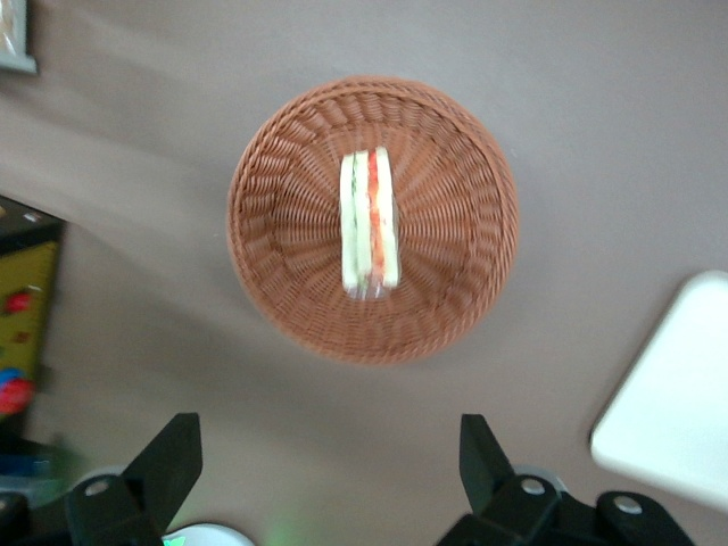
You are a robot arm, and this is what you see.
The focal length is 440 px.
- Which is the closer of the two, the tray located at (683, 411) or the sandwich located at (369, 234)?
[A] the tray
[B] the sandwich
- B
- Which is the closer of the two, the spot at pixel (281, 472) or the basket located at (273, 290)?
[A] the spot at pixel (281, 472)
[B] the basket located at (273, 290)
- B
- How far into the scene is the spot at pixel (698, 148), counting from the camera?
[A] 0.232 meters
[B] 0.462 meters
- B
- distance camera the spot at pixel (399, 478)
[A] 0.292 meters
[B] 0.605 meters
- B
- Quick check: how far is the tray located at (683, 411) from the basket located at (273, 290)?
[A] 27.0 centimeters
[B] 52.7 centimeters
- B
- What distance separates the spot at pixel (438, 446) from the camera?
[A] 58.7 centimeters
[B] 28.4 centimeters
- A
